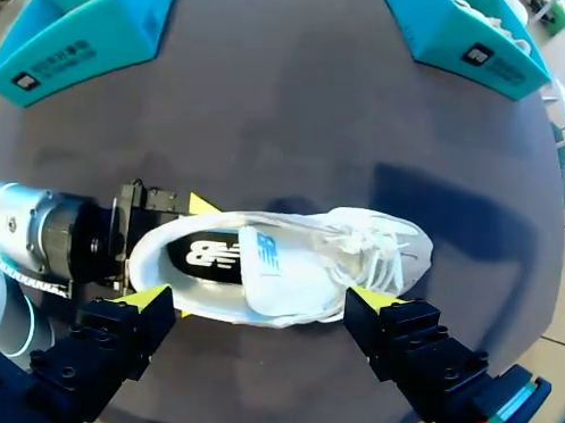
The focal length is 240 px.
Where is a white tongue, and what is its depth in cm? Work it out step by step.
Position in the image: (285, 281)
Edge pixels: (288, 228), (290, 314)
Span in the image = √((290 − 288)² + (314 − 228)²) = 86 px
True span ≈ 5.9 cm
Distance = focal length × true span ÷ span in the image = 240 × 5.9 ÷ 86 = 16.5 cm
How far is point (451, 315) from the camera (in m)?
0.243
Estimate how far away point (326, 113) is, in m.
0.272
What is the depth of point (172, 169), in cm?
27.0
